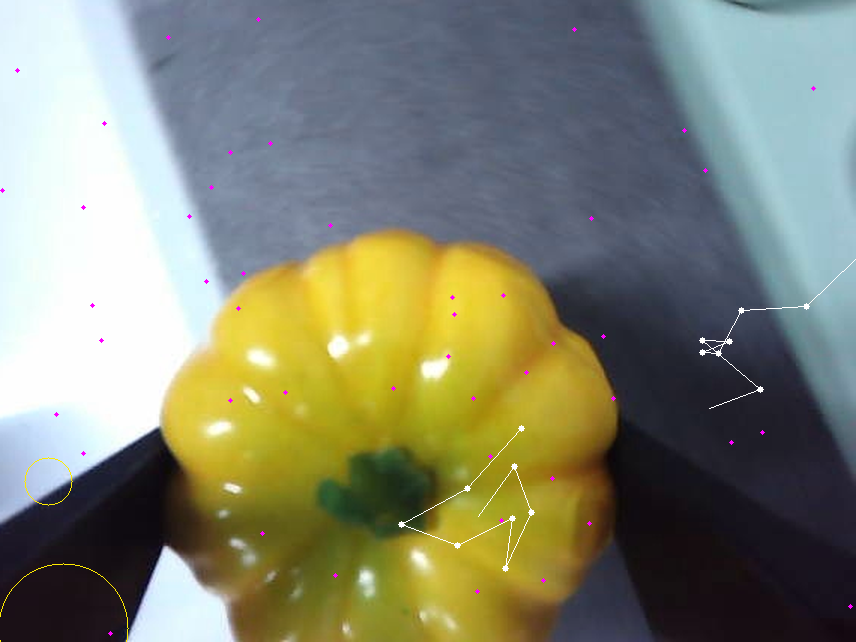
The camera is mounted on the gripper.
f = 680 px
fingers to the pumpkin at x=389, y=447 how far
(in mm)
19

